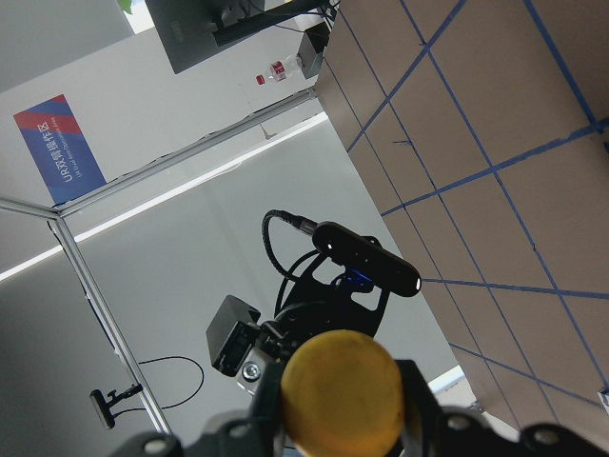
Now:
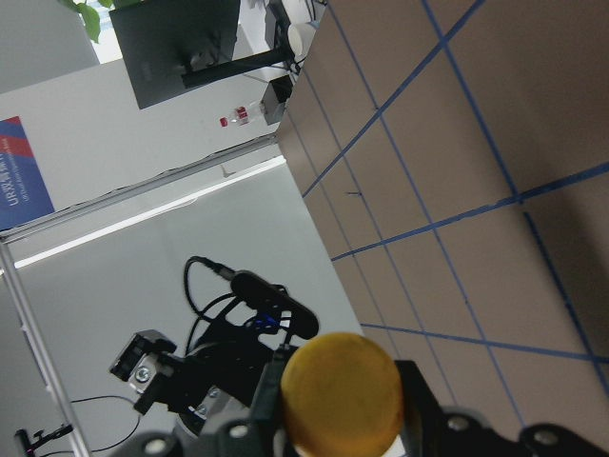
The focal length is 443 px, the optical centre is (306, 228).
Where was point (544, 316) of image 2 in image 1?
out of view
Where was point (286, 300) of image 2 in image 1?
moved
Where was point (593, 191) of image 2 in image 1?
out of view
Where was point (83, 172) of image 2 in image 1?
[128, 145]
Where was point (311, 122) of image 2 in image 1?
[352, 68]
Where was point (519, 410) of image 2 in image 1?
[598, 364]
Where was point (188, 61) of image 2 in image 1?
[219, 16]
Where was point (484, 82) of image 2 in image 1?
out of view
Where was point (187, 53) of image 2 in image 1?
[217, 8]
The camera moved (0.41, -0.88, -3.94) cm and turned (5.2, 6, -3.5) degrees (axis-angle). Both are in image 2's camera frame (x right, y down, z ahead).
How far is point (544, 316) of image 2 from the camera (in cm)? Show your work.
Same point in image 1: out of view, so can't triangulate
Depth by eye ≈ 60.7 cm
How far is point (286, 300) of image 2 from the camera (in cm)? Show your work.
Same point in image 1: it moved, so can't triangulate
Depth by eye ≈ 39.6 cm
